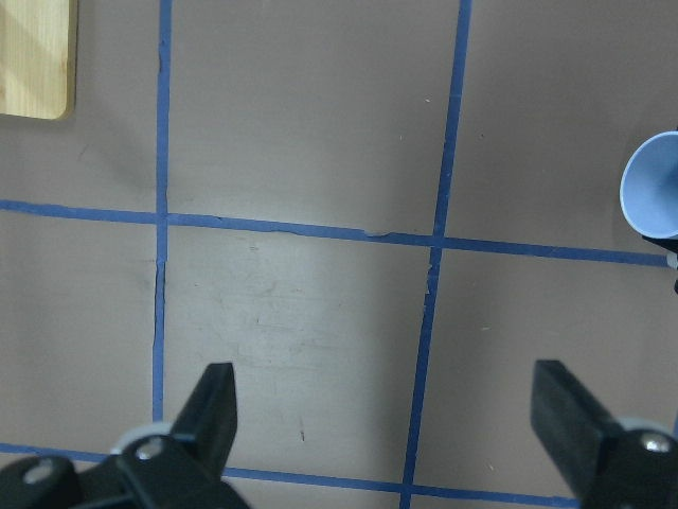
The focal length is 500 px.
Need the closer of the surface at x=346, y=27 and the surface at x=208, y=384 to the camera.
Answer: surface at x=208, y=384
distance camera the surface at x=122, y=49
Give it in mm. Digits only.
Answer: 403
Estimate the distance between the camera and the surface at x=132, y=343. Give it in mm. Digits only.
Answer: 448
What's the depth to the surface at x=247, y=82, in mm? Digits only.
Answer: 405
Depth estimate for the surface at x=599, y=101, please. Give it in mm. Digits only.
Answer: 399
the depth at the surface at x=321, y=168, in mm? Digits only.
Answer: 415
